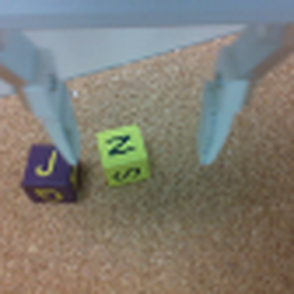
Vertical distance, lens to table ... 27.5 centimeters
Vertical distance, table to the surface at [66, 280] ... 0.0 centimeters
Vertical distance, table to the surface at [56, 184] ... 3.4 centimeters
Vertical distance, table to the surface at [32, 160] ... 3.6 centimeters
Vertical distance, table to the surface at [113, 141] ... 3.4 centimeters
